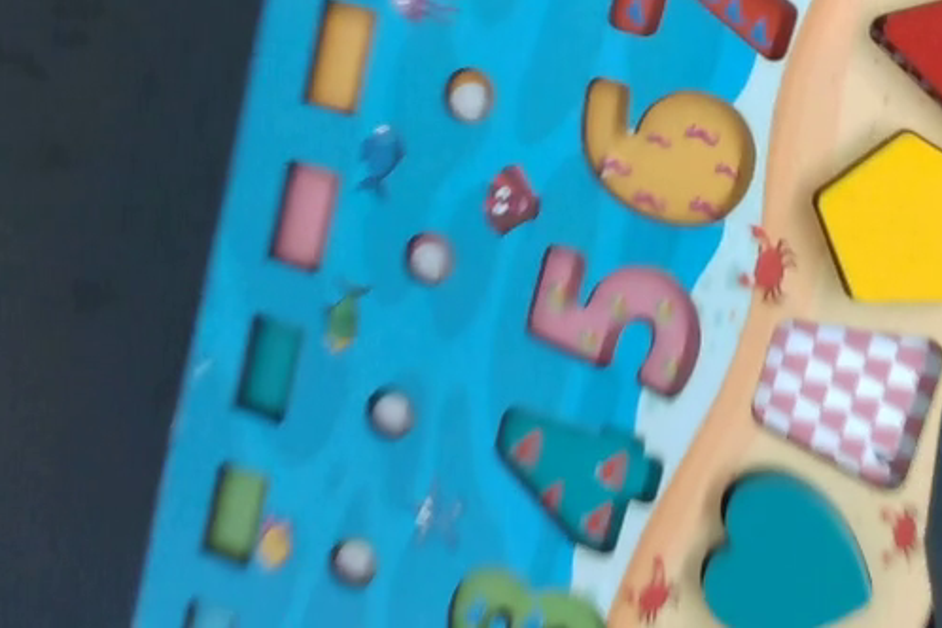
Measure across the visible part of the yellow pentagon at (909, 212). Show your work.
Physical size ≈ 3.3 cm
Edges: (909, 133), (909, 301)
Size in pixels = 301 - 133 = 168 px
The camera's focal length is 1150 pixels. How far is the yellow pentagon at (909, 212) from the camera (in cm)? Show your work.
Depth = focal length × physical size / size in pixels = 1150 × 3.3 / 168 = 22.6 cm
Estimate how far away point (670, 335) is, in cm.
24.0
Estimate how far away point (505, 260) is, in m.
0.247
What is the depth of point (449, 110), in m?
0.247
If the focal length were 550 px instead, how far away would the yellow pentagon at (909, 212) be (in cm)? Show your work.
Depth = focal length × physical size / size in pixels = 550 × 3.3 / 168 = 10.8 cm
